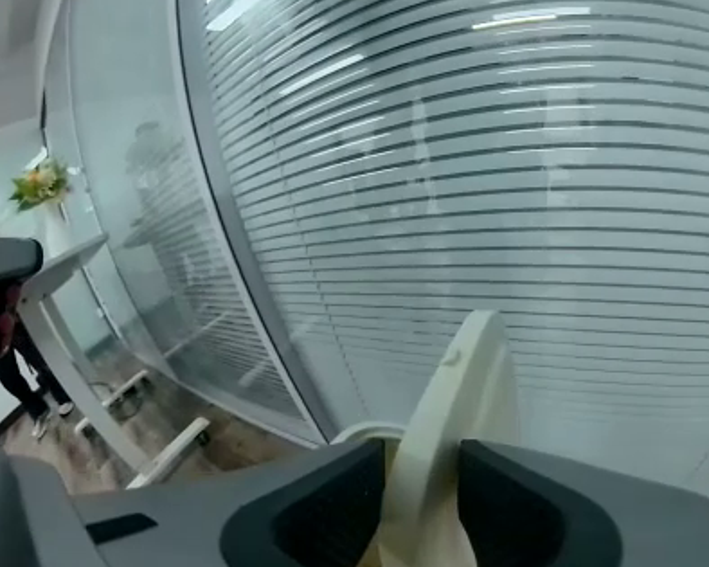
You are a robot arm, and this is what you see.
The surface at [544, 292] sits 10 inches from the camera.
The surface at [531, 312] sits 11 inches from the camera.
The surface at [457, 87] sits 8 inches from the camera.
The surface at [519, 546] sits 2 inches from the camera.
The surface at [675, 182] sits 5 inches from the camera.
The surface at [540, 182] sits 8 inches from the camera.
